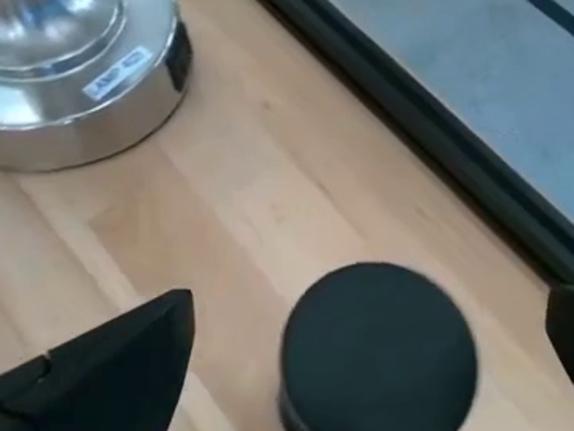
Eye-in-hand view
Tell me how far into the scene the dark cylinder near [377, 361] sits, measured from the camera. In inches, please. Around 4.6in.
Report the depth value at point [407, 182]. In inches, please. Point [407, 182] sits about 10.0in away.
Is it the case that point [334, 61] is closer to the camera than point [240, 248]? Write 1 for yes and 0 for no. 0
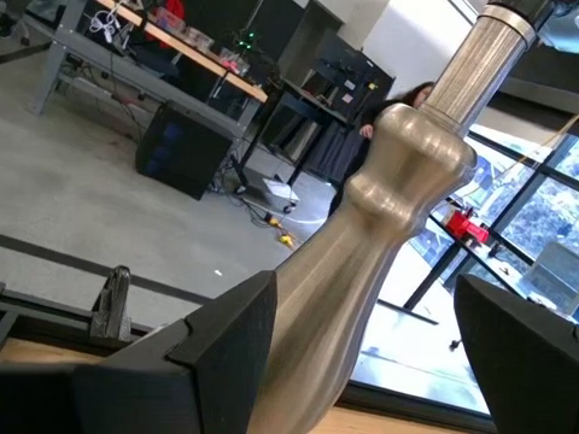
Tell me how far into the scene point [319, 191] sits, measured from the camera. In inches, please. Around 187.2in.
Report the depth value at point [58, 259]. In inches, please. Point [58, 259] sits about 62.7in away.
Is it the case that point [217, 282] is closer to the camera than the silver lamp stem near [385, 229]? Write 1 for yes and 0 for no. 0
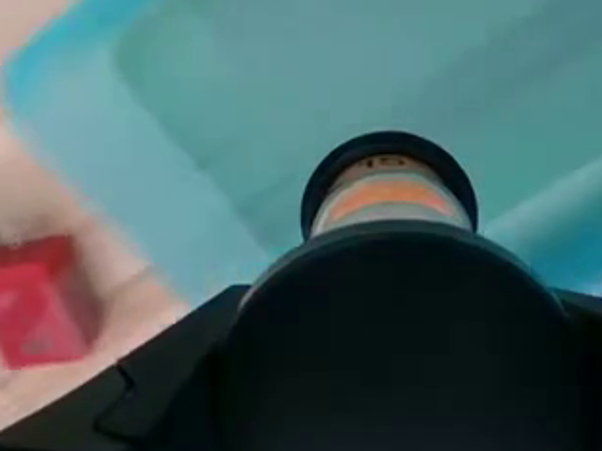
Tell me how far into the scene point [400, 89] sits, measured from the camera. In inches, please. Around 10.4in.
Report the depth value at point [464, 359]. In inches, please. Point [464, 359] sits about 2.8in away.
Is it the case that point [190, 6] is closer to the camera than point [224, 249]? Write 1 for yes and 0 for no. 1
